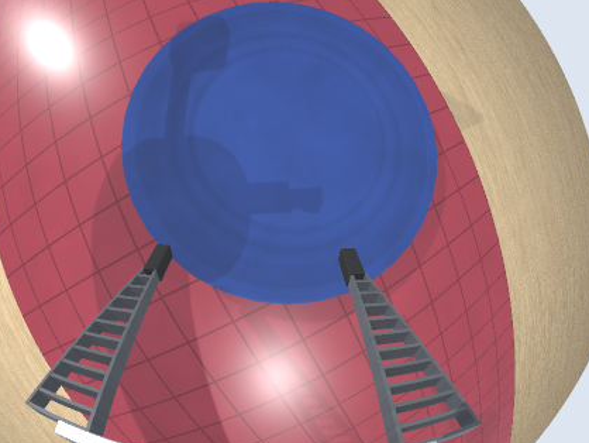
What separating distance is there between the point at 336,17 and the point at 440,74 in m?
1.589

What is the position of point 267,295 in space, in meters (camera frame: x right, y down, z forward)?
(-0.019, 0.053, 0.187)

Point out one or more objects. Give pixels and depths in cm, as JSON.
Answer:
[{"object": "plate", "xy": [278, 151], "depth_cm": 20.6}]

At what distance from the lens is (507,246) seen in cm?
140.9

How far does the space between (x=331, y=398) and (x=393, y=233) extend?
0.162 metres

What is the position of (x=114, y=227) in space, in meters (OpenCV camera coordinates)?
(-0.142, 0.005, 0.181)

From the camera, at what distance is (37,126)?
16.2 centimetres

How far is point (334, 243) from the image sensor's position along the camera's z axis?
0.207 m

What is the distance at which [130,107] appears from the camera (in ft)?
0.553

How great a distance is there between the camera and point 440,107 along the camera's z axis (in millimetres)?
248

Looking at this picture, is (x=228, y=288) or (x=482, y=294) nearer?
(x=228, y=288)

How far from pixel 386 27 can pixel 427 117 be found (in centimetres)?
12.5

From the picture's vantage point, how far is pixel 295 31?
0.206 m

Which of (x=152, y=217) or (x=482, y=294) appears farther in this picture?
(x=482, y=294)

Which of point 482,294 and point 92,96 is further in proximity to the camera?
point 482,294

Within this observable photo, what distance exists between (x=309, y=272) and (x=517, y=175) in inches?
81.73

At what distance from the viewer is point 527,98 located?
158.2 centimetres

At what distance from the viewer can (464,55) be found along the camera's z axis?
1405 millimetres
